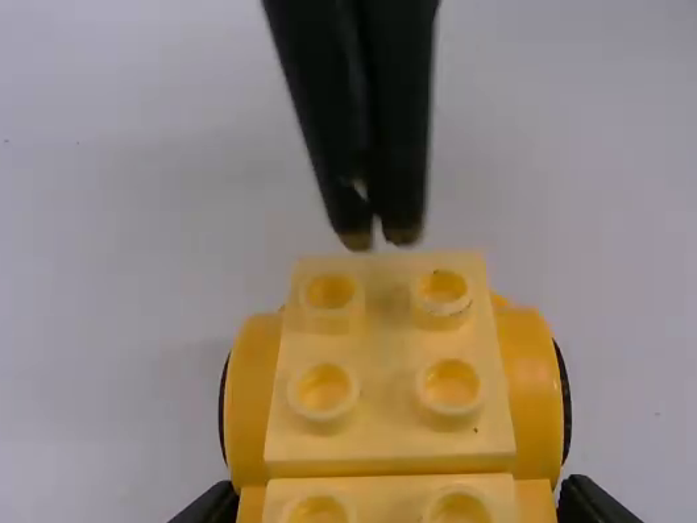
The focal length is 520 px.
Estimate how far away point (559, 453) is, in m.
0.081
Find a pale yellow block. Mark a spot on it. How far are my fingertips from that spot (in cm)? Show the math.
Where the fingertips would meet: pixel (405, 507), depth ≈ 9.5 cm
Pale yellow block: pixel (401, 315), depth ≈ 7.3 cm
Ahead = object depth − fingertip depth = 7.3 − 9.5 = -2.2 cm
Right of the fingertips ≈ -0.1 cm
Down from the fingertips ≈ -3.5 cm
Straight-line distance = √(ahead² + right² + down²) = √((-2.2)² + (-0.1)² + (-3.5)²) = 4.1 cm
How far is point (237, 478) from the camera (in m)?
0.080
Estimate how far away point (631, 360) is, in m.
0.123
